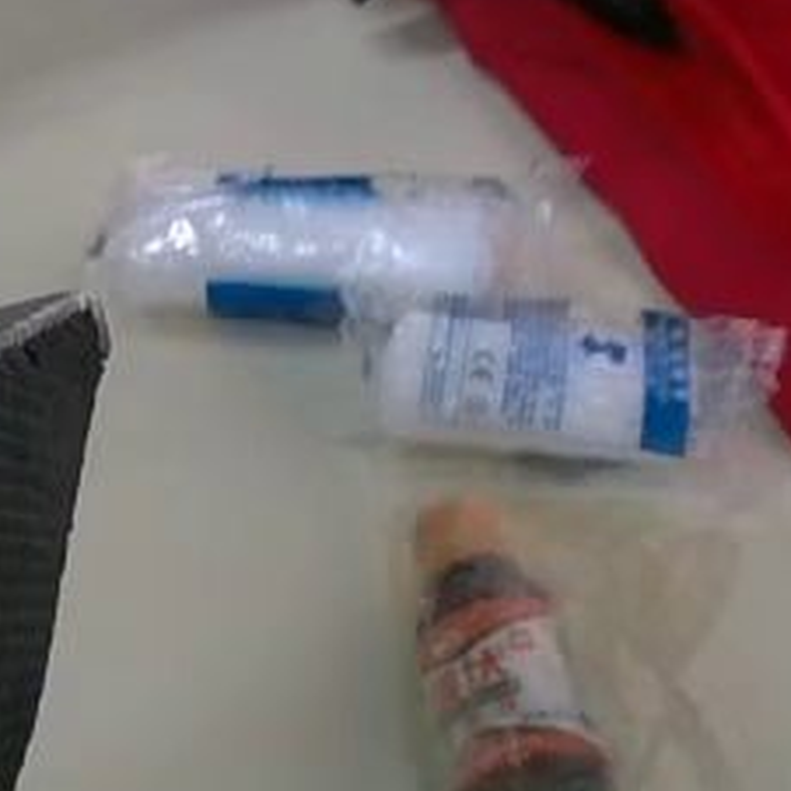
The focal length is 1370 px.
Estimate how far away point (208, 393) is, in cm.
30.9
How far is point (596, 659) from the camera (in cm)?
24.8
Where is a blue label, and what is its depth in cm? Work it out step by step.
Location: (663, 330)
Edges: (665, 453), (669, 316)
Apparent size = √((669 − 665)² + (453 − 316)²) = 137 px
Physical size ≈ 3.1 cm
Depth = focal length × physical size / apparent size = 1370 × 3.1 / 137 = 31.0 cm
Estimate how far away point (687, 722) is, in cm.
25.1
